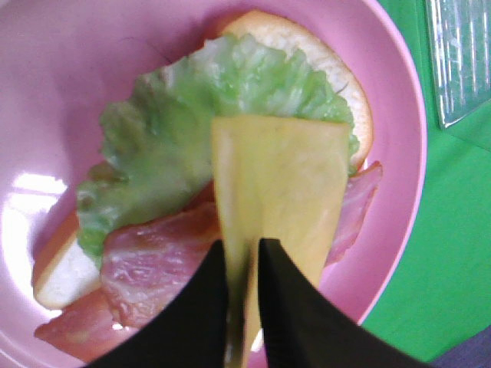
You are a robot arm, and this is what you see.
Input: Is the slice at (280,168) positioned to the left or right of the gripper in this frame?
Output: right
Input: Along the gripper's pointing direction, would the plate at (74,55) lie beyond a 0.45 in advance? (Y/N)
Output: Y
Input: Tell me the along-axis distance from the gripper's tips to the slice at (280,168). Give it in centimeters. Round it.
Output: ~2 cm
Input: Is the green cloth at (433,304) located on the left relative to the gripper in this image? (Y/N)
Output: N
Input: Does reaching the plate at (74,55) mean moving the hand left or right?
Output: left
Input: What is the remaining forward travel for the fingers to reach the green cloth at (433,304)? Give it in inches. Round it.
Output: ~5 in
